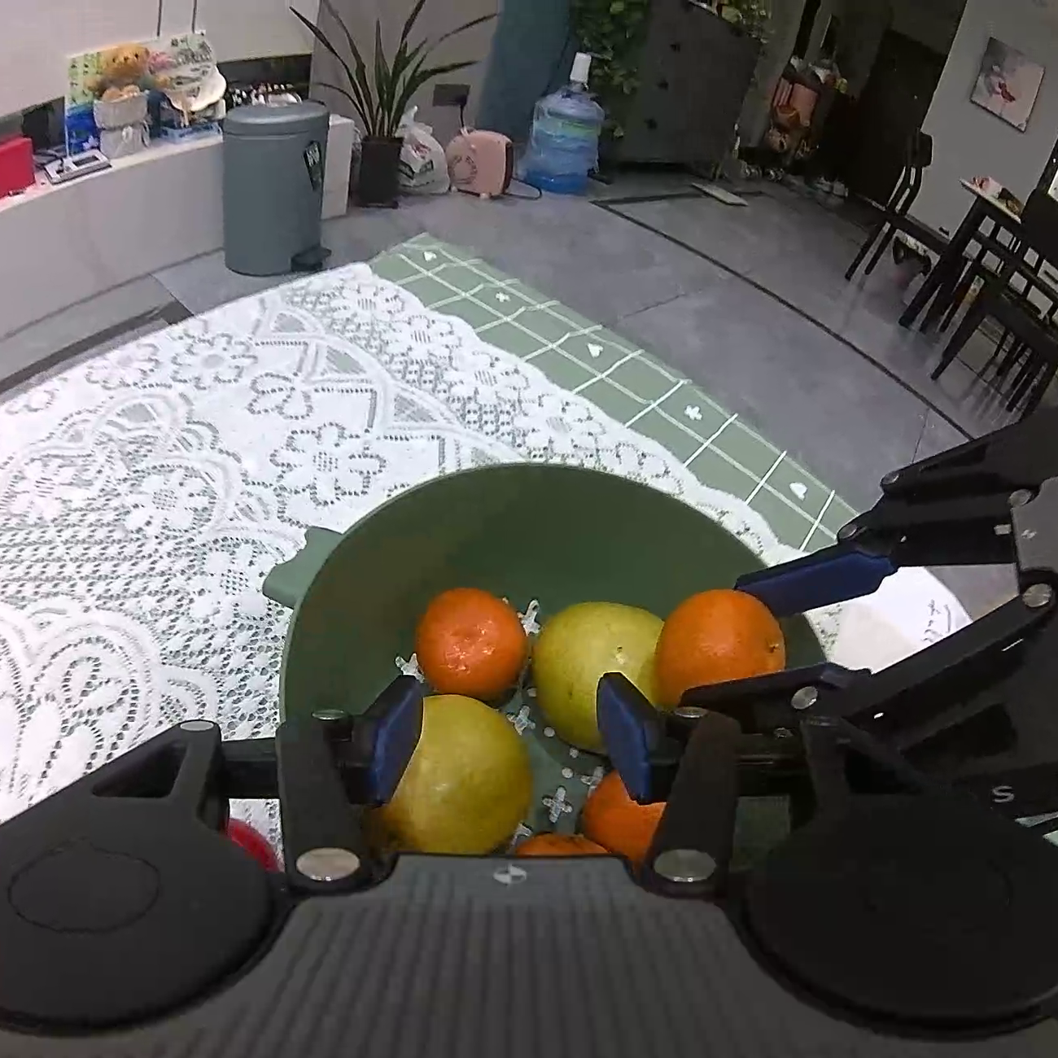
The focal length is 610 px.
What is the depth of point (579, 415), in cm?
41.4
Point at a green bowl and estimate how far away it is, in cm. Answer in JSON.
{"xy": [548, 534], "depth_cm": 26.6}
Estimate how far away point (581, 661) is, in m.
0.226
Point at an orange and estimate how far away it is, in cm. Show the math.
Location: (471, 640)
Edge pixels: (416, 633), (526, 652)
Apparent size = √((526 − 416)² + (652 − 633)²) = 112 px
True size ≈ 4.5 cm
Depth = focal length × true size / apparent size = 610 × 4.5 / 112 = 24.5 cm
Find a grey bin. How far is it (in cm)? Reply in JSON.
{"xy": [272, 148], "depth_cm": 103.3}
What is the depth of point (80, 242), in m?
0.998
